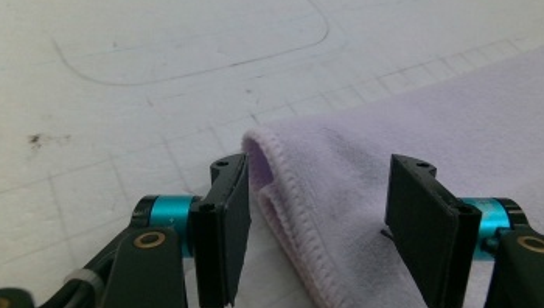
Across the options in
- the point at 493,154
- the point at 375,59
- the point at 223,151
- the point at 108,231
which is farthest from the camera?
the point at 375,59

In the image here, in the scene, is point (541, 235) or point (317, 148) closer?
point (541, 235)

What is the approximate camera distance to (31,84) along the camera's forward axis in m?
0.137

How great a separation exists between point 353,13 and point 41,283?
21.6cm

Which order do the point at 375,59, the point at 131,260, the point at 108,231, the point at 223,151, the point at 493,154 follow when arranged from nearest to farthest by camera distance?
the point at 131,260, the point at 108,231, the point at 223,151, the point at 493,154, the point at 375,59

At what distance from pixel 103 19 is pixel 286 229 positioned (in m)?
0.141

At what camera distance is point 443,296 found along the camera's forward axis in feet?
0.235

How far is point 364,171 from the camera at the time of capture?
0.446ft

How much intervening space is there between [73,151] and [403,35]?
19.9 centimetres

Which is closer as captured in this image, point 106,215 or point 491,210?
point 491,210

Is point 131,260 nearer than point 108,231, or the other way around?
point 131,260

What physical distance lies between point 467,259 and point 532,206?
111 millimetres

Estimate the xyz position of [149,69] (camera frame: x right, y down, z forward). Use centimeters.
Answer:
(-5.5, -3.8, 15.5)

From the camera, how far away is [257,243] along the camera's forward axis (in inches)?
4.50

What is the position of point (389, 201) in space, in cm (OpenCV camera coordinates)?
(3.7, 1.5, 10.5)

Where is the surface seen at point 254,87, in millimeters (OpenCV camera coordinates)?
(-8, -31, 161)

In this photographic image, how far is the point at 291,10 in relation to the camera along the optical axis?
20.9 centimetres

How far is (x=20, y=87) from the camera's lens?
0.444 ft

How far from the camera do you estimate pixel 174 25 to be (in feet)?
0.581

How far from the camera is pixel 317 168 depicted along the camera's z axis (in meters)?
0.123

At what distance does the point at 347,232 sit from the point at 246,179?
1.49 inches

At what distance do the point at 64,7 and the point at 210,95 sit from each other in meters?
0.087

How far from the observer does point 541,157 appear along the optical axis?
0.172m
